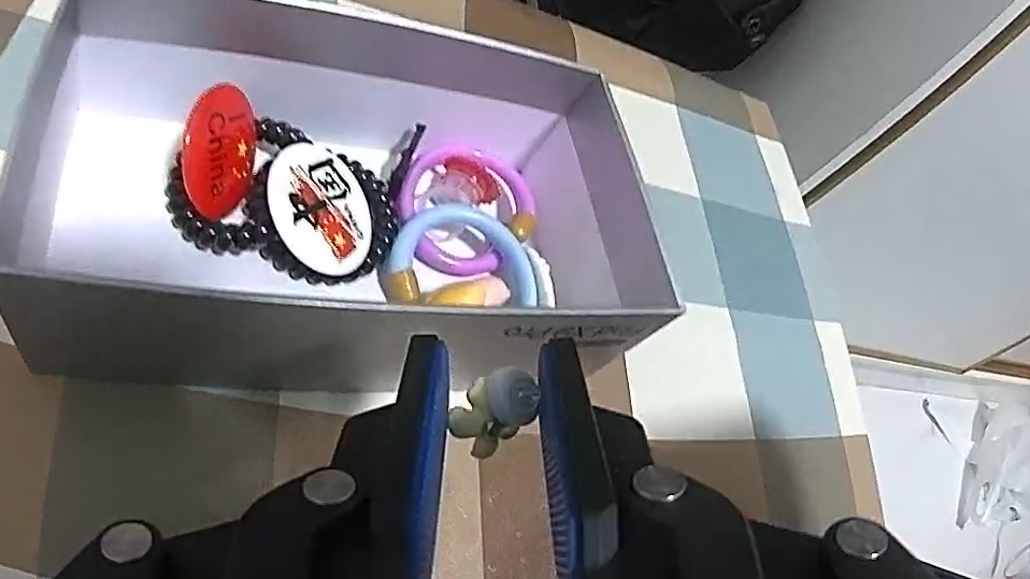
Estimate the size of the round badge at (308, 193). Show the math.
Physical size ≈ 4.2 cm
Opposite edges: (280, 151), (358, 268)
Size in pixels = √((358 − 280)² + (268 − 151)²) = 141 px
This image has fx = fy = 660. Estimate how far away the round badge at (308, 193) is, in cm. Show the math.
Depth = focal length × physical size ÷ size in pixels = 660 × 4.2 ÷ 141 = 19.7 cm
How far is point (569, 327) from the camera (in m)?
0.17
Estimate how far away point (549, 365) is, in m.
0.11
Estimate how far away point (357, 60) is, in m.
0.20
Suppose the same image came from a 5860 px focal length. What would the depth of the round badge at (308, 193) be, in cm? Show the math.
Depth = focal length × physical size ÷ size in pixels = 5860 × 4.2 ÷ 141 = 174.6 cm
